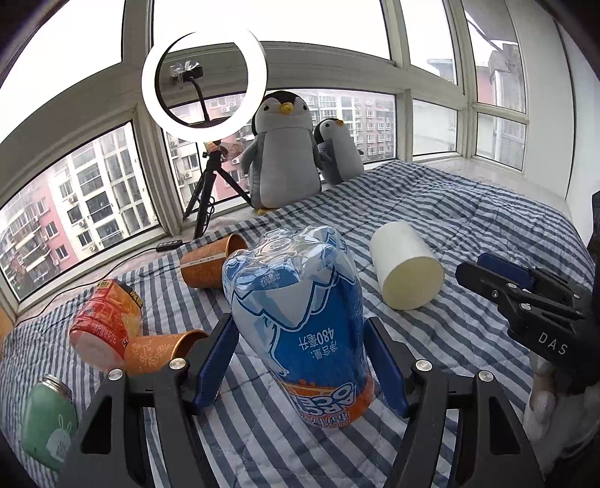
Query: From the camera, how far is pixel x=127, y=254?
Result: In camera coordinates, pixel x=127, y=254 has a depth of 452 millimetres.
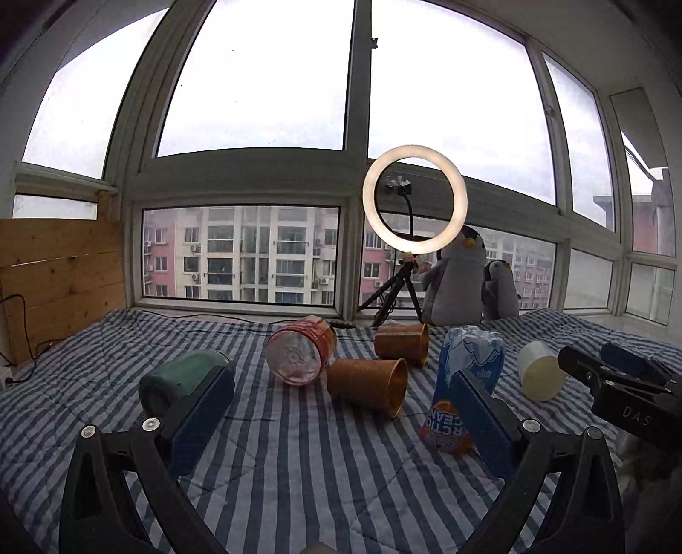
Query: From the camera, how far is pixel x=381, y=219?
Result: In camera coordinates, pixel x=381, y=219 has a depth of 616 millimetres.
